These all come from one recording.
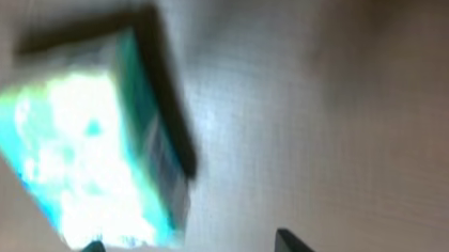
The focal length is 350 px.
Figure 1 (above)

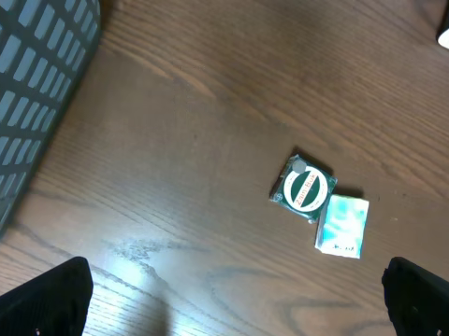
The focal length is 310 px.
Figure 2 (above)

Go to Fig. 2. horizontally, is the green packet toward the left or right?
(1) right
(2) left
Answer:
1
